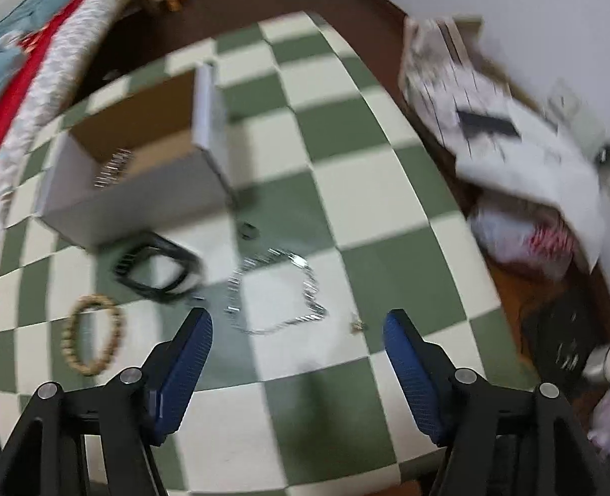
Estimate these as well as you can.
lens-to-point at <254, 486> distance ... 16.4cm.
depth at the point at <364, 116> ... 27.3cm.
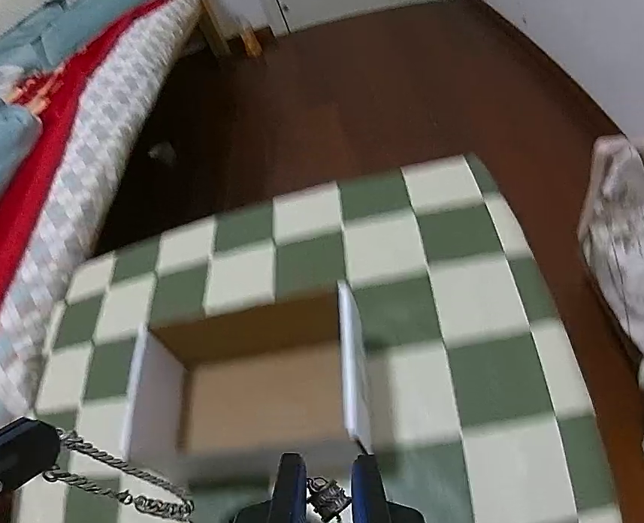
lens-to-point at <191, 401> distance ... 39.0cm.
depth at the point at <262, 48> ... 209.1cm.
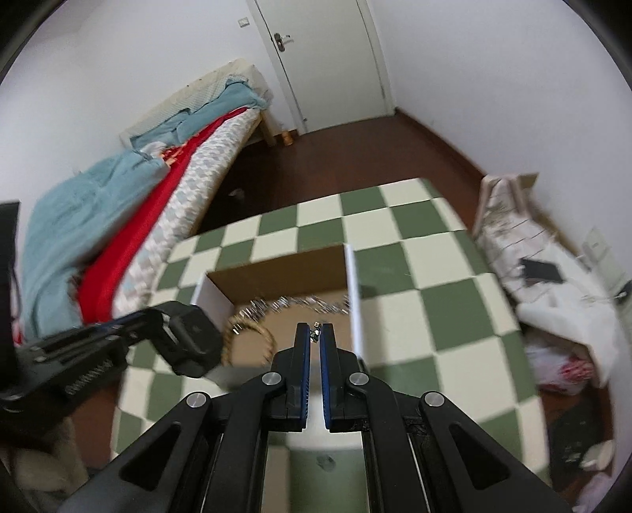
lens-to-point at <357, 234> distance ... 34.0cm.
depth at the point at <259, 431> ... 5.5cm.
